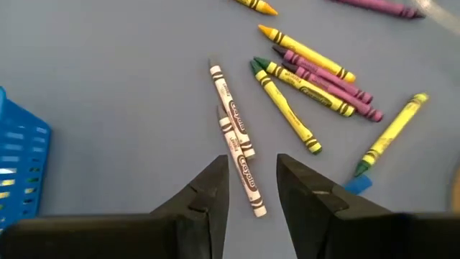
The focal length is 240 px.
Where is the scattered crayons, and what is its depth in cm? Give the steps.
Position in the image: (288, 108)
Endpoints: (251, 62), (318, 152)
Size in the image = sqrt((318 - 251)**2 + (152 - 62)**2) = 112 px
Physical size ~ 8.9 cm
Distance = focal length * physical size / size in the image = 240 * 8.9 / 112 = 19.1 cm
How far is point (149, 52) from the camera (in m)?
0.20
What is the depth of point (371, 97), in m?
0.19
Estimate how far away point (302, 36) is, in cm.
20.3
